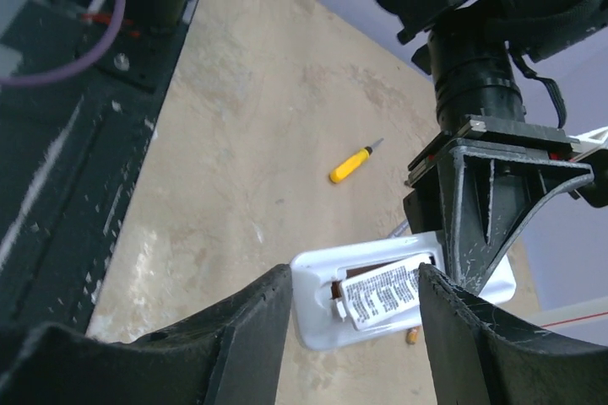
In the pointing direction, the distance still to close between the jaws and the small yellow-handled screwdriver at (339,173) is 28.2 centimetres.
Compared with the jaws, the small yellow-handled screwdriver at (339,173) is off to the left.
